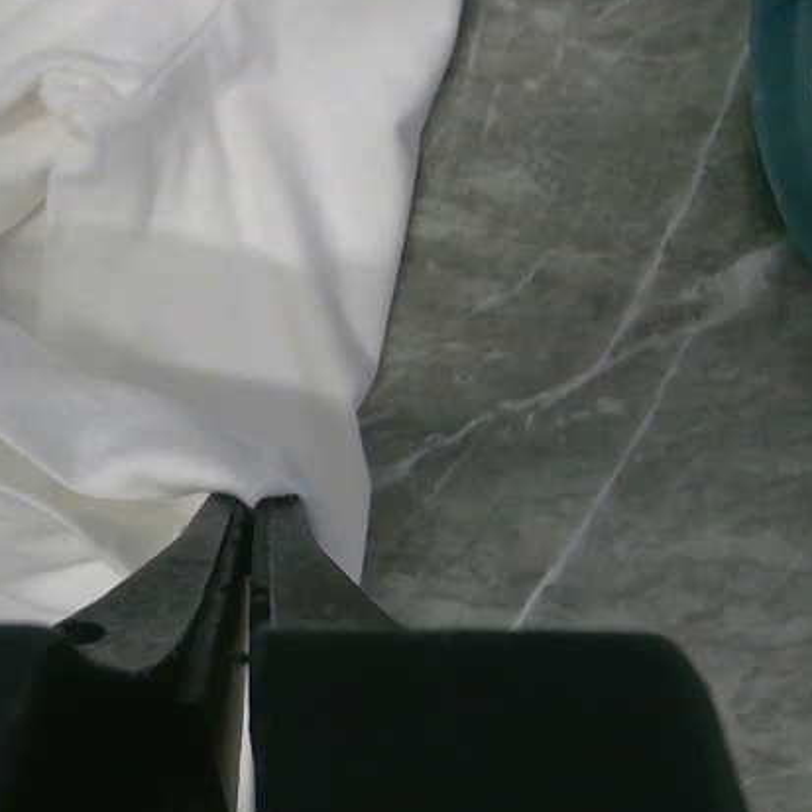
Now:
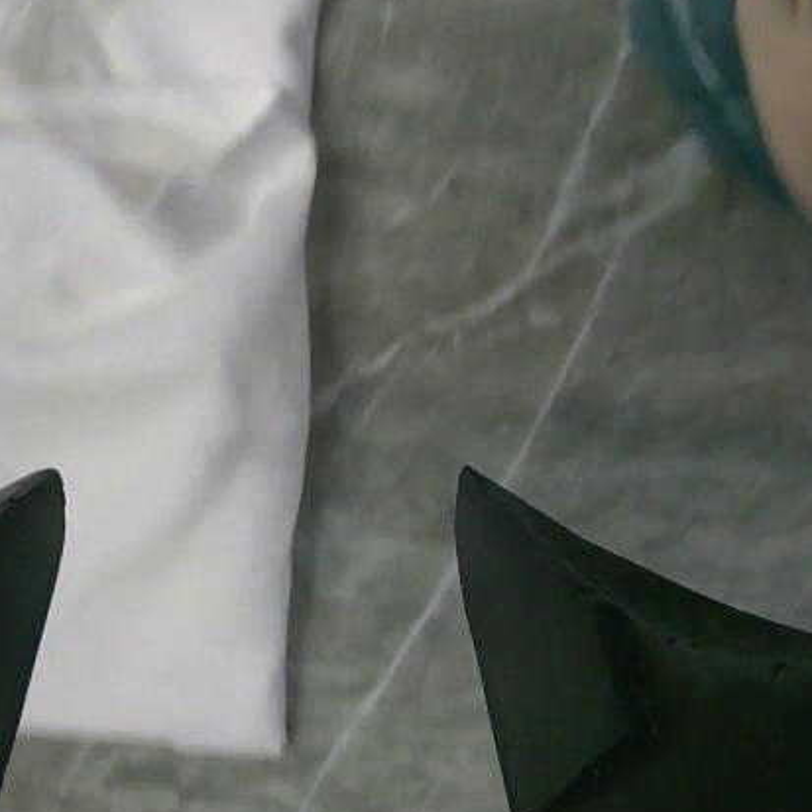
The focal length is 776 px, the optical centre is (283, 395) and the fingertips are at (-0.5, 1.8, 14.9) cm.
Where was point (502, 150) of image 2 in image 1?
[585, 249]
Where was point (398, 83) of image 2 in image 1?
[494, 179]
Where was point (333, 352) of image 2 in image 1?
[412, 425]
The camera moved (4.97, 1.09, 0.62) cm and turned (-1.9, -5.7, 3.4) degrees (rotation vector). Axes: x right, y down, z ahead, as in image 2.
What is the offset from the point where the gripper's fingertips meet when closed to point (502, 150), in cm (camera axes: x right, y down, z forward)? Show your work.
In image 1: (585, 249)
Lens distortion: small
Corrected for the turn = (585, 249) rotated by (1.9, 5.7, -3.4) degrees = (670, 194)
Parallax in x = 670 - 502 = 168 px
Pixels from centre = 670 - 283 = 387 px
Depth = (focal length · move right - pixels from centre · move ahead) / parallax = (776 · 4.97 - 387 · 0.62) / 168 = (3856.72 - 239.94) / 168 = 3616.78 / 168 = 21.5 cm
Right of the camera = (x - centre x) · depth / focal length = (502 - 283) · 21.5 / 776 = 6.1 cm
Down from the camera = (y - centre y) · depth / focal length = (150 - 395) · 21.5 / 776 = -6.8 cm
From the fingertips = (right, down, depth) - fingertips = (6.1, -6.8, 21.5) - (-0.5, 1.8, 14.9) = (6.6, -8.6, 6.6) cm
Would the fingertips close on that exact spot? no
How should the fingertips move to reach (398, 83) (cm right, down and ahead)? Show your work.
In image 1: (494, 179)
Lens distortion: small
Corrected for the turn = (494, 179) rotated by (1.9, 5.7, -3.4) degrees = (567, 128)
Parallax in x = 567 - 398 = 169 px
Pixels from centre = 567 - 283 = 284 px
Depth = (focal length · move right - pixels from centre · move ahead) / parallax = (776 · 4.97 - 284 · 0.62) / 169 = (3856.72 - 176.08) / 169 = 3680.64 / 169 = 21.8 cm
Right of the camera = (x - centre x) · depth / focal length = (398 - 283) · 21.8 / 776 = 3.2 cm
Down from the camera = (y - centre y) · depth / focal length = (83 - 395) · 21.8 / 776 = -8.8 cm
From the fingertips = (right, down, depth) - fingertips = (3.2, -8.8, 21.8) - (-0.5, 1.8, 14.9) = (3.7, -10.6, 6.9) cm
Would the fingertips close on that exact spot? no
